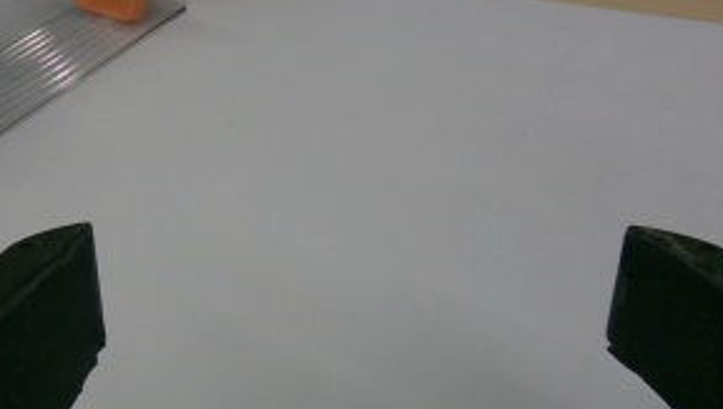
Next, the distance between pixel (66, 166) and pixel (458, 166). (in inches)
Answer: 8.0in
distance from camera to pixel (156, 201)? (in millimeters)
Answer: 256mm
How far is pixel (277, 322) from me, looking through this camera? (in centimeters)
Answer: 20.8cm
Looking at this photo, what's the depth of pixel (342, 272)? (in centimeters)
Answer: 22.3cm
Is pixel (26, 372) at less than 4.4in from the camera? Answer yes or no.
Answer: yes
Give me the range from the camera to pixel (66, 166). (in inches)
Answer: 11.0in
